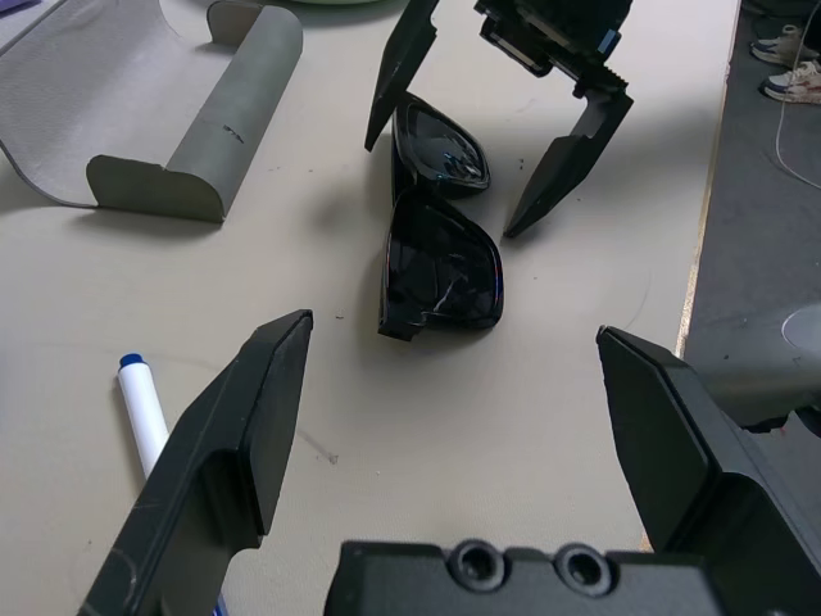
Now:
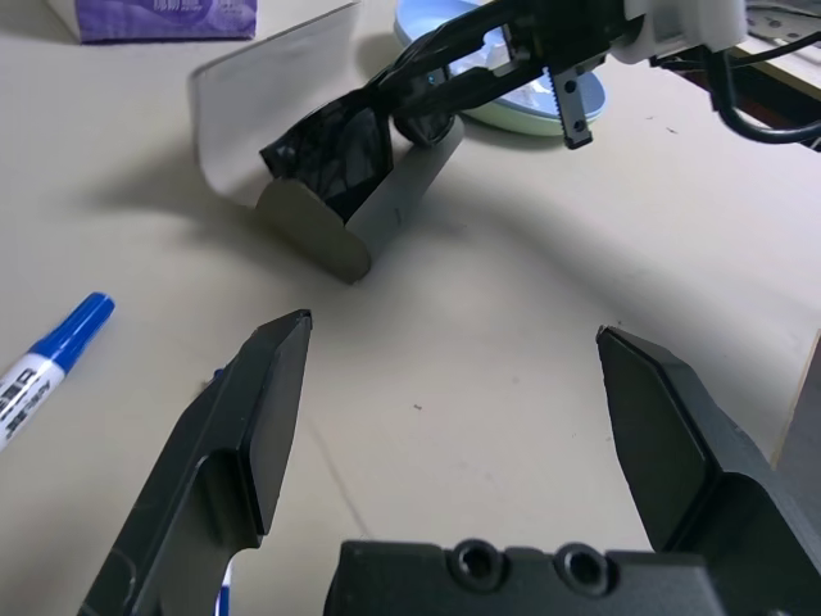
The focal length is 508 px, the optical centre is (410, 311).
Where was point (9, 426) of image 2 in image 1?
out of view
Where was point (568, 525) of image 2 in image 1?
[520, 371]
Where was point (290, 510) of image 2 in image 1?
hidden
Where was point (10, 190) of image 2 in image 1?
out of view
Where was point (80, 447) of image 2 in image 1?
[14, 484]
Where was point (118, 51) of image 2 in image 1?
out of view
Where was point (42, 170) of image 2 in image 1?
out of view
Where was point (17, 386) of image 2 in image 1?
out of view
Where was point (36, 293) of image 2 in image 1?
out of view
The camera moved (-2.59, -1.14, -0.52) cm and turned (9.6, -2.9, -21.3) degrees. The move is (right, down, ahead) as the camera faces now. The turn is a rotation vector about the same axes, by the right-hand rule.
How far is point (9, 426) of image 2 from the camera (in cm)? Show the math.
Match in image 1: out of view, so can't triangulate
Depth by eye ~ 14.8 cm
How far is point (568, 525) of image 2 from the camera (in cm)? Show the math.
Match in image 1: (520, 371)
Lens distortion: small
Without the rotation = (520, 371) rotated by (-9.6, 2.9, 21.3) degrees = (505, 503)
Shift in x = 505 - 568 = -63 px
Pixels from centre = 505 - 410 = 95 px
Depth = (focal length * move right - pixels from centre * move ahead) / shift = (508 * (-2.59) - 95 * (-0.52)) / (-63) = (-1315.72 - (-49.4)) / (-63) = -1266.32 / (-63) = 20.1 cm
